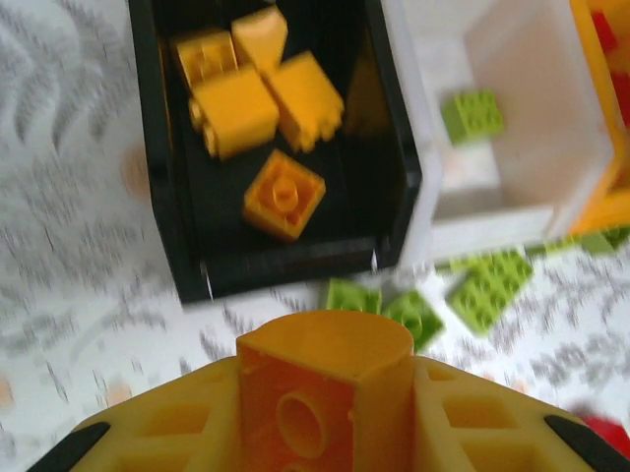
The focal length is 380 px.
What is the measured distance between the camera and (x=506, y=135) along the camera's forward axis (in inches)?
10.75

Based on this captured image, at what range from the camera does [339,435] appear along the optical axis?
0.066 meters

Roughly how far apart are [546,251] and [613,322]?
8.1 cm

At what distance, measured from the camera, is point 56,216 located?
0.213 metres

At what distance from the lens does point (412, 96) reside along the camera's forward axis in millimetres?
187

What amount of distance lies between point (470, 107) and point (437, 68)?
1.85 inches

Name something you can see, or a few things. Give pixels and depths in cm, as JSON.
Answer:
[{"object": "yellow brick", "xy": [317, 398], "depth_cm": 6.8}, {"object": "black bin", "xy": [162, 197], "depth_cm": 15.3}]

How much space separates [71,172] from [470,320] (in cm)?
26.1

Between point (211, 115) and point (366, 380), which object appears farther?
point (211, 115)

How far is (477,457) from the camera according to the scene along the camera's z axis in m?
0.057

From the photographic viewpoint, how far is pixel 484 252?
0.239 meters

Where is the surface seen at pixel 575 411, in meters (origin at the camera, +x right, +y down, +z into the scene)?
(0.181, 0.123, 0.267)

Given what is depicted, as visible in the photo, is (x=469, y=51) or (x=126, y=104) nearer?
(x=126, y=104)

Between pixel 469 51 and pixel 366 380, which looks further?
pixel 469 51

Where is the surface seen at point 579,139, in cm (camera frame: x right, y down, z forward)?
(15.2, -5.7, 22.1)

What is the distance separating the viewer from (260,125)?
0.220 metres

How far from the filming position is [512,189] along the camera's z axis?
0.902ft
